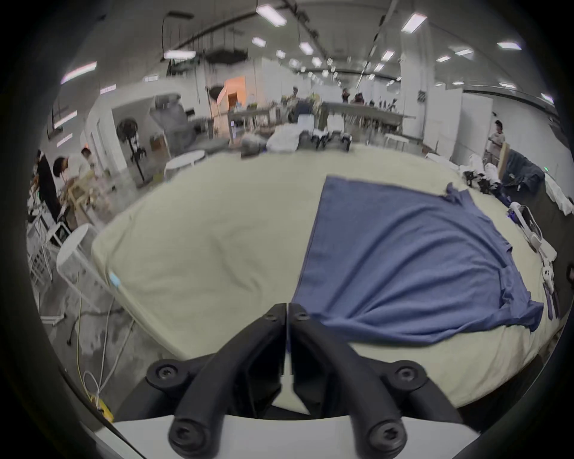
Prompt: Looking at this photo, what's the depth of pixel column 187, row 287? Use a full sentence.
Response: The depth of pixel column 187, row 287 is 21.3 cm.

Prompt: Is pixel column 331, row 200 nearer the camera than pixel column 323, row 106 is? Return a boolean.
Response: true

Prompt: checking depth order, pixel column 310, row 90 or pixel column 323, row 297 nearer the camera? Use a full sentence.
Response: Between pixel column 310, row 90 and pixel column 323, row 297, the one more in the foreground is pixel column 323, row 297.

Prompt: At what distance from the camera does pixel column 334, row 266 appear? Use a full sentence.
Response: Relative to the camera, pixel column 334, row 266 sits at a depth of 23.9 cm.

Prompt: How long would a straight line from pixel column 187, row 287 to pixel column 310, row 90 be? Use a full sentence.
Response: A straight line from pixel column 187, row 287 to pixel column 310, row 90 would be 748.4 cm long.

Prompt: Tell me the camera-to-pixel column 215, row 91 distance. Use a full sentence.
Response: Pixel column 215, row 91 lies at roughly 462.6 cm from the camera.

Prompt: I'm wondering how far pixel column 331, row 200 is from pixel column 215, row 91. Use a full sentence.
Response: The distance of pixel column 215, row 91 from pixel column 331, row 200 is about 728.6 cm.

